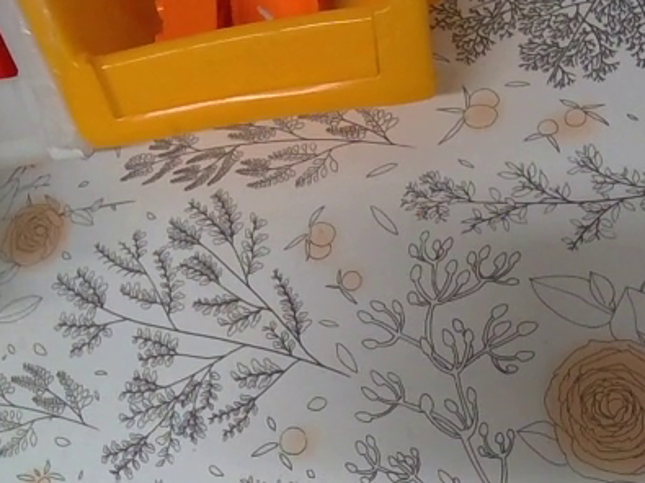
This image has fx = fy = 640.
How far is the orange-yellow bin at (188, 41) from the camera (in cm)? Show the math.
Physical span: about 12.1 cm
Endpoints: (38, 41), (430, 41)
Apparent span = 430 - 38 = 392 px
Depth = focal length * physical span / apparent span = 640 * 12.1 / 392 = 19.8 cm
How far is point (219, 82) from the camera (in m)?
0.199
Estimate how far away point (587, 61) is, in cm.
20.8
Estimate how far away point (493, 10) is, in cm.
22.1
